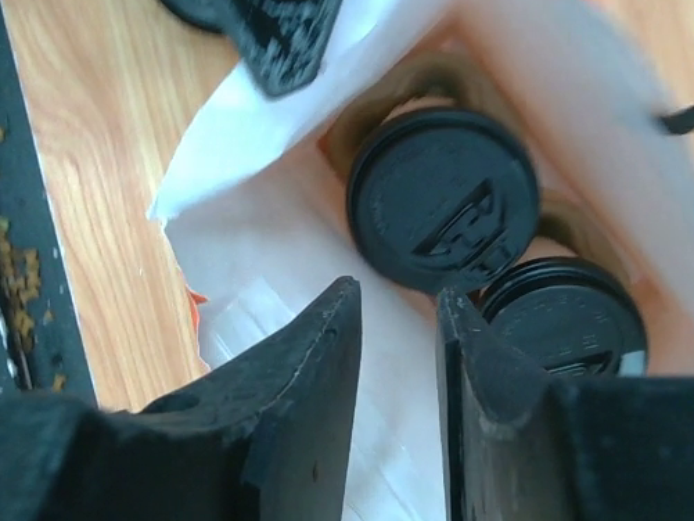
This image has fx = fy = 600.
required lateral move for the black lid at pixel (441, 191) ... right
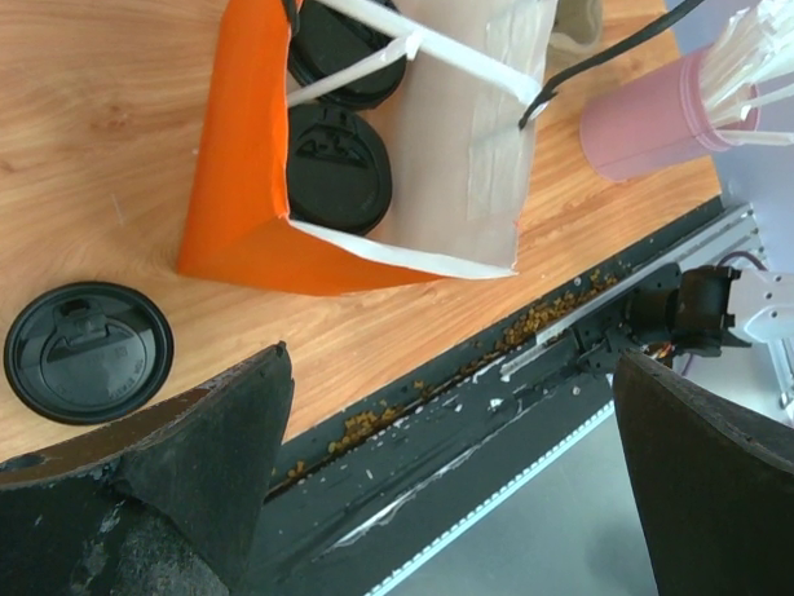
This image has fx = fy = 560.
required lateral move for the black lid at pixel (91, 336) ... left
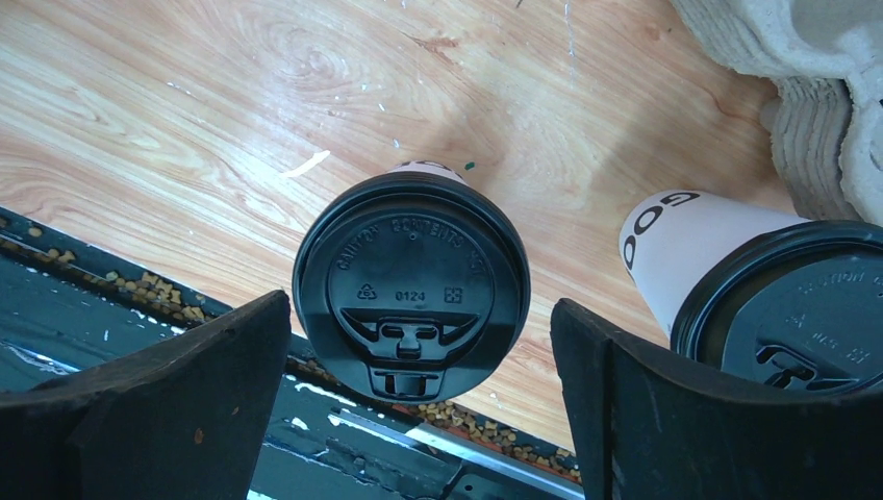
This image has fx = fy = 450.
required lateral move for the white cup at pixel (688, 226) ... right
